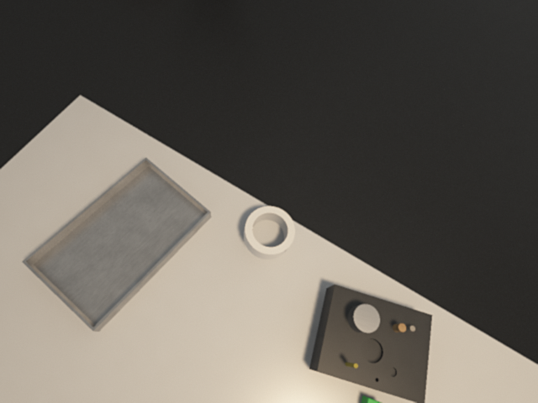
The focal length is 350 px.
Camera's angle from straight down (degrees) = 23
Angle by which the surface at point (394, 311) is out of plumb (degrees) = 90
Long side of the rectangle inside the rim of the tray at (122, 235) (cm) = 30.1
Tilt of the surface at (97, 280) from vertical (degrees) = 90
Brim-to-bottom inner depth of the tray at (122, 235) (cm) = 2.9
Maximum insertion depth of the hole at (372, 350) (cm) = 0.8
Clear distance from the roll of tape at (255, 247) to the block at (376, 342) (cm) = 11.7
